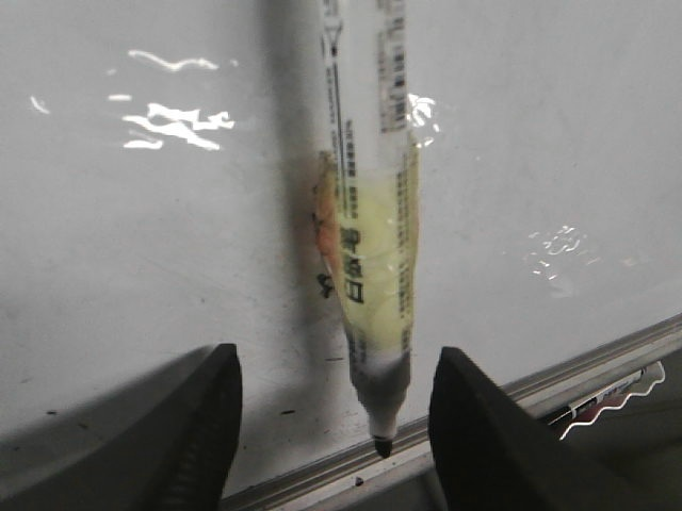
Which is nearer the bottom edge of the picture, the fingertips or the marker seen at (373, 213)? The fingertips
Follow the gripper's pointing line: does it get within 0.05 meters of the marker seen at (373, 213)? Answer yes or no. Yes
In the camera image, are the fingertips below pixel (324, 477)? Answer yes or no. No
